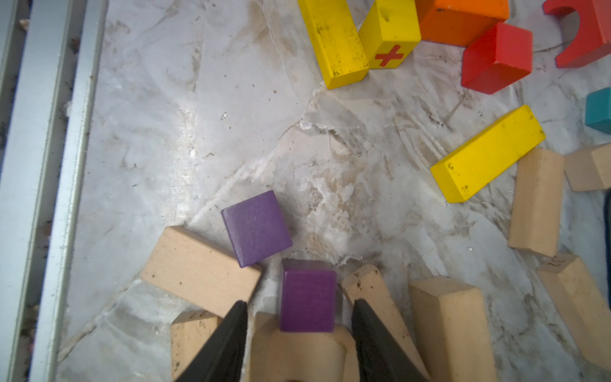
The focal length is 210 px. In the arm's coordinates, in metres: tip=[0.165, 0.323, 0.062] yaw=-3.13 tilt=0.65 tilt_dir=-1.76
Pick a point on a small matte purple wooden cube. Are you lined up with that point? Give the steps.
Small matte purple wooden cube: pixel (308, 299)
Spot straight below the gripper: (297, 299)
Error right in the image ≈ 0.006 m
Error up in the image ≈ 0.000 m
Image right, in the arm's axes = (cos(yaw), sin(yaw)) = (cos(-3.13), sin(-3.13)) = (-1.000, -0.012)
Image up, in the arm's axes = (-sin(yaw), cos(yaw)) = (0.012, -1.000)
Move = error right × image right + error up × image up = 0.006 × (-1.000, -0.012) + 0.000 × (0.012, -1.000) = (-0.006, 0.000) m
New position = tip + move = (0.165, 0.323) + (-0.006, 0.000) = (0.159, 0.323) m
Distance to move = √((-0.006)² + 0.000²) = 0.006 m
Lined up (within 0.02 m)? 0.006 < 0.02, so yes
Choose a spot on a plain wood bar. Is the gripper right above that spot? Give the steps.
Plain wood bar: pixel (198, 267)
Spot straight below the gripper: (297, 299)
Error right in the image ≈ -0.055 m
Error up in the image ≈ 0.014 m
Image right, in the arm's axes = (cos(yaw), sin(yaw)) = (cos(-3.13), sin(-3.13)) = (-1.000, -0.012)
Image up, in the arm's axes = (-sin(yaw), cos(yaw)) = (0.012, -1.000)
Move = error right × image right + error up × image up = -0.055 × (-1.000, -0.012) + 0.014 × (0.012, -1.000) = (0.055, -0.013) m
New position = tip + move = (0.165, 0.323) + (0.055, -0.013) = (0.220, 0.310) m
Distance to move = √(0.055² + (-0.013)²) = 0.057 m
Lined up (within 0.02 m)? 0.057 ≥ 0.02, so no
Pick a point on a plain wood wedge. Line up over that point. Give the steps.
Plain wood wedge: pixel (373, 291)
Spot straight below the gripper: (297, 299)
Error right in the image ≈ 0.050 m
Error up in the image ≈ -0.003 m
Image right, in the arm's axes = (cos(yaw), sin(yaw)) = (cos(-3.13), sin(-3.13)) = (-1.000, -0.012)
Image up, in the arm's axes = (-sin(yaw), cos(yaw)) = (0.012, -1.000)
Move = error right × image right + error up × image up = 0.050 × (-1.000, -0.012) + (-0.003) × (0.012, -1.000) = (-0.050, 0.002) m
New position = tip + move = (0.165, 0.323) + (-0.050, 0.002) = (0.115, 0.325) m
Distance to move = √((-0.050)² + 0.002²) = 0.050 m
Lined up to begin with (within 0.02 m)? 0.050 ≥ 0.02, so no
